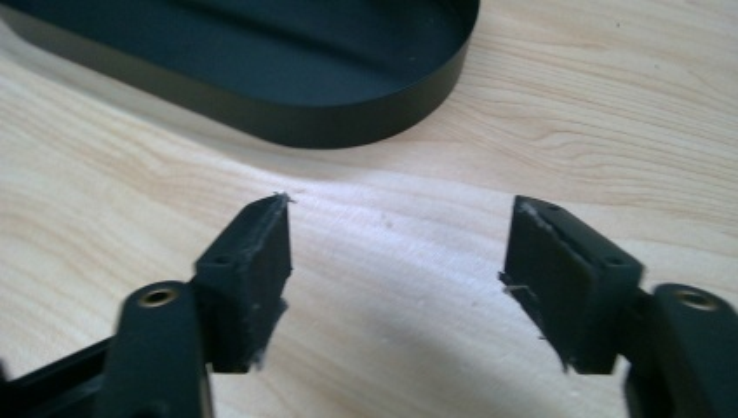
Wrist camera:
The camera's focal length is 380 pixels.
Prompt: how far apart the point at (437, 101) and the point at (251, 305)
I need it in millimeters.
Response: 142

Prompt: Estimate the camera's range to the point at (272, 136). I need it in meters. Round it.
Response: 0.17

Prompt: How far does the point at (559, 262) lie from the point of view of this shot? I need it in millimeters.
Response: 81

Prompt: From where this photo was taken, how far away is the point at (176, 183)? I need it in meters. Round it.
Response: 0.17

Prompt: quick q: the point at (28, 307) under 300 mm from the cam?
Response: Yes

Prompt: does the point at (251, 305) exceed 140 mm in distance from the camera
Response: No

